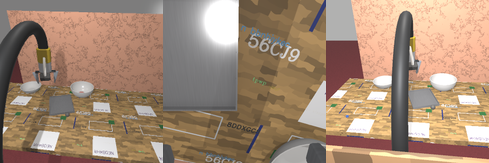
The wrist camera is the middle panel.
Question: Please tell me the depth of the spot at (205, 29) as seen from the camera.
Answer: About 21.0cm

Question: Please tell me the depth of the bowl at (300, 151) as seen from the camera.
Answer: About 32.3cm

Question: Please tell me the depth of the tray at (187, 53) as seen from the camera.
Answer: About 22.3cm

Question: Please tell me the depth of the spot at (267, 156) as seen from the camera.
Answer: About 33.1cm

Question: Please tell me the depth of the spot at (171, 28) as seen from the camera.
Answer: About 20.7cm

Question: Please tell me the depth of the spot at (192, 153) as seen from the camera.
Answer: About 31.5cm

